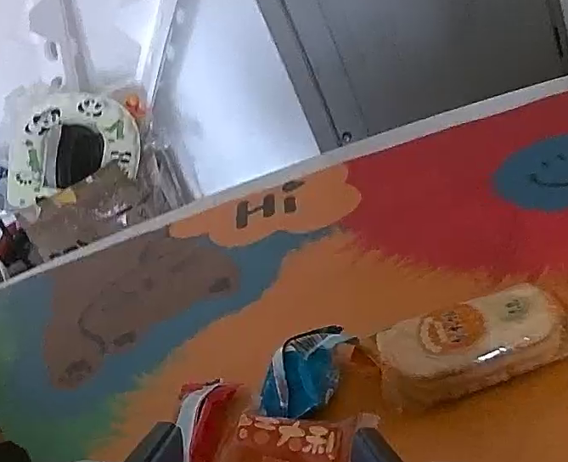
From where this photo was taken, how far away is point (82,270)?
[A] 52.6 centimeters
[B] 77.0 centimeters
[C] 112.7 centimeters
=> [A]
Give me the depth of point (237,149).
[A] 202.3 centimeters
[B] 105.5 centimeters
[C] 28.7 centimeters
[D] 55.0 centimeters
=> [A]
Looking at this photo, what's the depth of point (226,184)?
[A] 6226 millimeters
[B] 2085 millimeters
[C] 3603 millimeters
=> [B]
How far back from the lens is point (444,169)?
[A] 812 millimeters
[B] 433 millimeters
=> [B]
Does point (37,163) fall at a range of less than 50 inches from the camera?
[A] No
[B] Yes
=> [A]
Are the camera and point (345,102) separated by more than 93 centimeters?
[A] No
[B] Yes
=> [B]
